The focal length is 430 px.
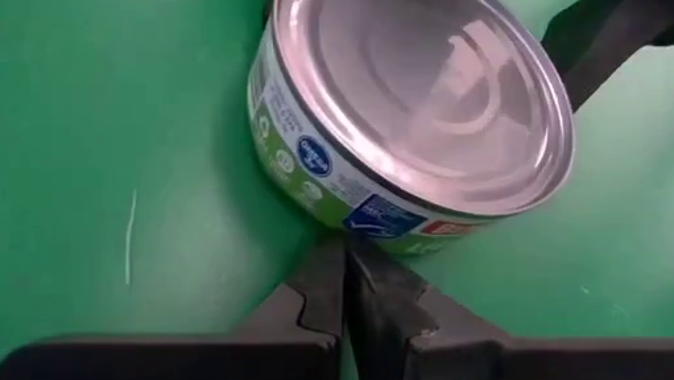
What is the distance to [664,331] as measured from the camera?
16.7 cm

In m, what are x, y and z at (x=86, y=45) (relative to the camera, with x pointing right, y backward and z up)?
(-0.067, -0.108, 0.039)

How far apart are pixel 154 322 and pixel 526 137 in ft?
0.33

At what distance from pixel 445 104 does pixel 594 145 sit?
129 mm

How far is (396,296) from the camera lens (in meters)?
0.07

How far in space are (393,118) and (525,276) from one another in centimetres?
8.3

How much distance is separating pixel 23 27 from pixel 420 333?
0.12 meters

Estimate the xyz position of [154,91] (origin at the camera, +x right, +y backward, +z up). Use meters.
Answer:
(-0.050, -0.112, 0.027)

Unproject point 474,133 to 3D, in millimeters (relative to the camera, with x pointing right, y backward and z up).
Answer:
(33, -105, 14)

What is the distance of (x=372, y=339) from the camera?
76 mm

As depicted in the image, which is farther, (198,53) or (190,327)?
(198,53)

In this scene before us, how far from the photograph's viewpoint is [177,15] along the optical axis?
0.412 feet

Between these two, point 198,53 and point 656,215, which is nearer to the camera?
point 198,53

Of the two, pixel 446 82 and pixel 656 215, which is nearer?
pixel 446 82

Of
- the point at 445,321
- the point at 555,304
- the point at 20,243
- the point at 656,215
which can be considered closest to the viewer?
the point at 445,321

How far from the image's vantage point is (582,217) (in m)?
0.17

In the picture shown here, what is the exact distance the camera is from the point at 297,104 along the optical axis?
90mm

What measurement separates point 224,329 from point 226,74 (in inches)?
2.81

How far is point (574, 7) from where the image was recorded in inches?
6.32

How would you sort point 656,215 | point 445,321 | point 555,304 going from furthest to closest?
point 656,215
point 555,304
point 445,321

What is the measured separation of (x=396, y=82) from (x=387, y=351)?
61 mm

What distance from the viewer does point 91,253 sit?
9.0cm

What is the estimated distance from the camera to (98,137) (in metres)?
0.10
